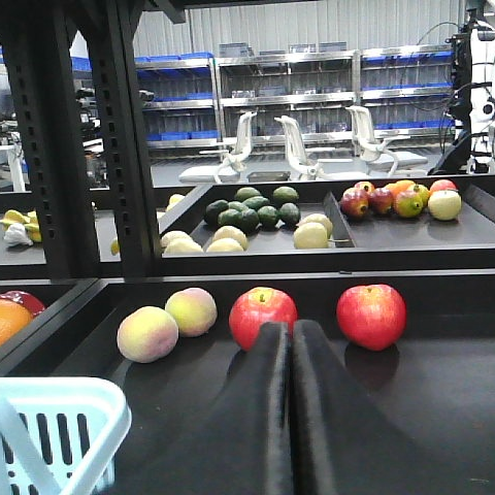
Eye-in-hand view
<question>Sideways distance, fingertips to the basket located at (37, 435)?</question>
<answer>Left 7.7 inches.</answer>
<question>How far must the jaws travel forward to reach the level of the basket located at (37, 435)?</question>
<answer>8.8 inches.</answer>
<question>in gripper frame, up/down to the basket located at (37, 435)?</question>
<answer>Down 8.9 inches.</answer>
